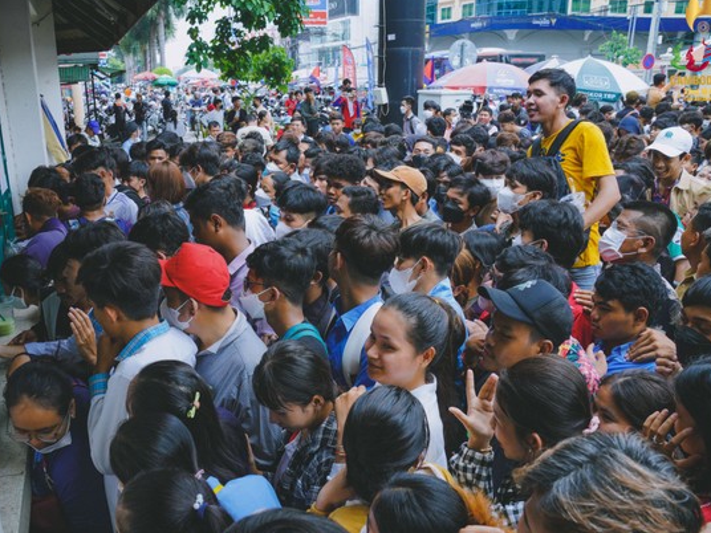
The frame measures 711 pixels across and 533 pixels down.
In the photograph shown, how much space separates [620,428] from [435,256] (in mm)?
1331

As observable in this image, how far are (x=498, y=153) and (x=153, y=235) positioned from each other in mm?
3191

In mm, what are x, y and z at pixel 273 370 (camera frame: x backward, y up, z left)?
(-2344, -378, 296)

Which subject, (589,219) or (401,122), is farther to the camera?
(401,122)

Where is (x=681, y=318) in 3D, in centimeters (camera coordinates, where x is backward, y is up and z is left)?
(-320, -25, -158)

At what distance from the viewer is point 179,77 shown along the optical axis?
5583cm

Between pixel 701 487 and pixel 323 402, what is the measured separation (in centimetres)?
124

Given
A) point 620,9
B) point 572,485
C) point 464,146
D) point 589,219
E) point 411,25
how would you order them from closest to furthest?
point 572,485 < point 589,219 < point 464,146 < point 411,25 < point 620,9

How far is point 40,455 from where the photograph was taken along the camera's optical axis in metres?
2.78

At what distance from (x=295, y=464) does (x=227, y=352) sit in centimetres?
60

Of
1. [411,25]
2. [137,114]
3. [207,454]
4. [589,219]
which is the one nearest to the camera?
[207,454]

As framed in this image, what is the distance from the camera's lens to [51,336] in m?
3.95

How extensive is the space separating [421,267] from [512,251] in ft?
1.64

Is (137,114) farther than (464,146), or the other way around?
(137,114)

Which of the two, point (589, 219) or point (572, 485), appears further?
point (589, 219)

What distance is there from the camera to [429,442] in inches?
88.2

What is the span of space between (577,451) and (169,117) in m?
25.2

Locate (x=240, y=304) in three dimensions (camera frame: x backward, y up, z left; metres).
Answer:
(-3.65, -0.21, 0.65)

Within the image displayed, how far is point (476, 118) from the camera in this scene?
14039mm

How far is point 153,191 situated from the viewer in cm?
565

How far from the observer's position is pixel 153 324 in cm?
261

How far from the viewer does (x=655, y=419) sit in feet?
6.96

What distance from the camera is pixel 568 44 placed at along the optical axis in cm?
5899
